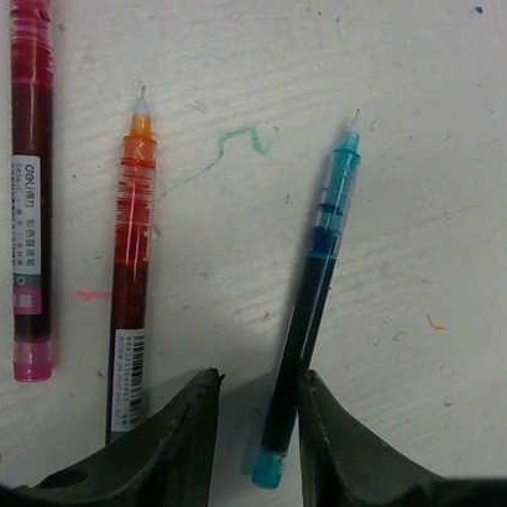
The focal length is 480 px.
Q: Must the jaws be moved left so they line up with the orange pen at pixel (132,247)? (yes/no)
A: yes
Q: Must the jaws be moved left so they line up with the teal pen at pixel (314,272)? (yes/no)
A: no
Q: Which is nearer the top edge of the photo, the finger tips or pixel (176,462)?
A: the finger tips
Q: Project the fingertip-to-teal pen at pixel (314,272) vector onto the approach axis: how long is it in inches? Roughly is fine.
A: roughly 1 in
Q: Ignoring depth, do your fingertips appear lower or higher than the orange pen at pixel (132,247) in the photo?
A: lower
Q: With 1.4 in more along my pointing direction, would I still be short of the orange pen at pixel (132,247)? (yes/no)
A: no
